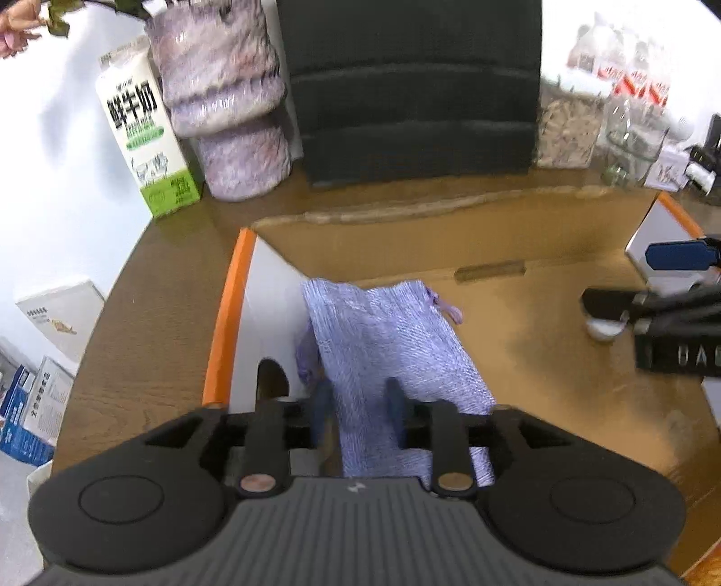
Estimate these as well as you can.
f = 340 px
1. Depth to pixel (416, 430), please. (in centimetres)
About 9.2 centimetres from the camera.
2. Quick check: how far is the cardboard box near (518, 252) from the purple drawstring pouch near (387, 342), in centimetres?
Somewhere around 12.6 centimetres.
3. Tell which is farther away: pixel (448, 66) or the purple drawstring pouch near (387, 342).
Pixel (448, 66) sits farther back.
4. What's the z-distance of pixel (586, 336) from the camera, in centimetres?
Pixel (586, 336) sits about 19.5 centimetres away.
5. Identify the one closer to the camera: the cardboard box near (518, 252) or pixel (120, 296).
Going with the cardboard box near (518, 252).
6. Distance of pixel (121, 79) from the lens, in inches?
Pixel (121, 79) sits about 9.5 inches away.
